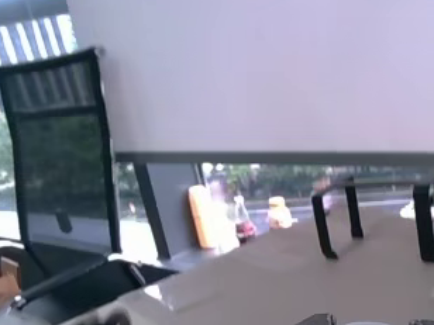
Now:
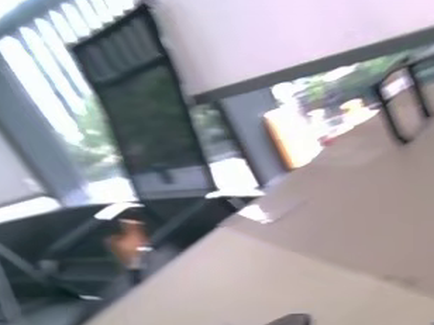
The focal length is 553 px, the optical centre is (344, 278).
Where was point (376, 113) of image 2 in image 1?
[304, 219]
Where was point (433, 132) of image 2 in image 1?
[361, 255]
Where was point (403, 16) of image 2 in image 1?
[347, 134]
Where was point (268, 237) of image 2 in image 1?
[168, 323]
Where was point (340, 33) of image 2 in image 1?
[283, 132]
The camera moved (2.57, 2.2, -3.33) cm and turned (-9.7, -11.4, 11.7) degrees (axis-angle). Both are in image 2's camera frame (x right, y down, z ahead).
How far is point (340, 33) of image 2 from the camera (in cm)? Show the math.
Match in image 1: (283, 132)
Lens distortion: small
Corrected for the turn = (283, 132) rotated by (9.7, 11.4, -11.7) degrees = (353, 33)
Disparity in x = 353 - 340 = 13 px
Pixels from centre = 353 - 344 = 9 px
Depth = (focal length · move right - pixels from centre · move ahead) / disparity = (553 · 2.57 - 9 · (-3.33)) / 13 = (1421.21 - (-29.97)) / 13 = 1451.18 / 13 = 111.6 cm
